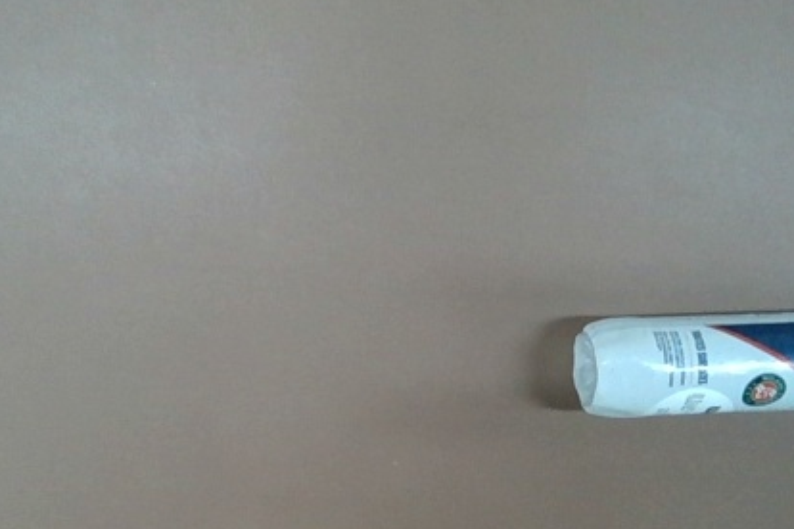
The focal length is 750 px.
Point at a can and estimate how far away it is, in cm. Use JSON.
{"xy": [775, 361], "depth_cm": 52.1}
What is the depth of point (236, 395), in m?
0.601
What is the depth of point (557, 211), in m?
0.568
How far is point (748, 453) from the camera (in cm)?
60.9
